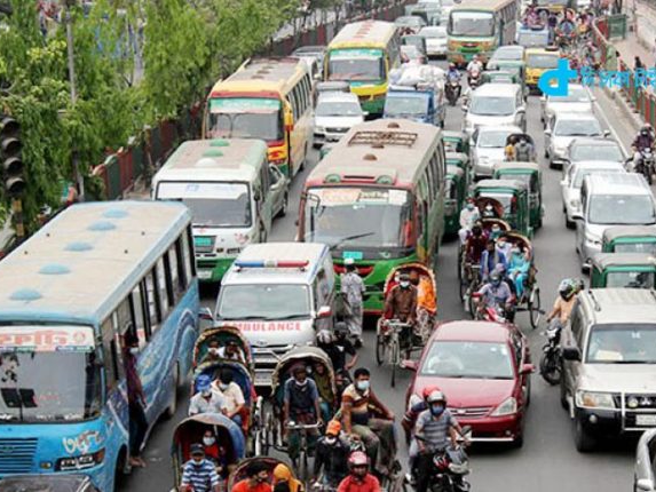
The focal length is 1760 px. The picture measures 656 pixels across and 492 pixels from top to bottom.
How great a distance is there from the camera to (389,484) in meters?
19.8

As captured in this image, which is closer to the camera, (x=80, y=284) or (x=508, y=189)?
(x=80, y=284)

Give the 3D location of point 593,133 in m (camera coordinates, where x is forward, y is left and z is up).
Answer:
(49.04, -7.43, 3.15)

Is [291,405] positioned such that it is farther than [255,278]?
No

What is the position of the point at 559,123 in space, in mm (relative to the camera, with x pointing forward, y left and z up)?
(49171, -6485, 3451)

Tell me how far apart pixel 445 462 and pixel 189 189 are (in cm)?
1558

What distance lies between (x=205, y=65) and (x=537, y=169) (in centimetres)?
1436

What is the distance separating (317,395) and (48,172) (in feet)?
37.7

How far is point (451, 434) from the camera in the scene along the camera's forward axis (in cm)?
1957

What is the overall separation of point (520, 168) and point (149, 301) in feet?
57.5

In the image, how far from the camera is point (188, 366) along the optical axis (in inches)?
1054

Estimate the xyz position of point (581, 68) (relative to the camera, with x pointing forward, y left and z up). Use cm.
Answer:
(7174, -1035, 728)

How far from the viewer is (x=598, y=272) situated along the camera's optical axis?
97.4 ft

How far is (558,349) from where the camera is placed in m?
26.6

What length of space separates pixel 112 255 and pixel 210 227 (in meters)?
10.2

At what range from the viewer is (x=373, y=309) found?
3046 centimetres

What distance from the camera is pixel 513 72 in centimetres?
6211

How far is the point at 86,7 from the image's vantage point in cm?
7470

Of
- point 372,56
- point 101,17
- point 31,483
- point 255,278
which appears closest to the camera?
point 31,483

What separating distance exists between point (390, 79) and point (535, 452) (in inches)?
1487

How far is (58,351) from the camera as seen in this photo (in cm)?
2012

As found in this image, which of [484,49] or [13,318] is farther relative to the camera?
[484,49]

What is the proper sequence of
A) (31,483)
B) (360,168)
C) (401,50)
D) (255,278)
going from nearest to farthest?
(31,483) → (255,278) → (360,168) → (401,50)
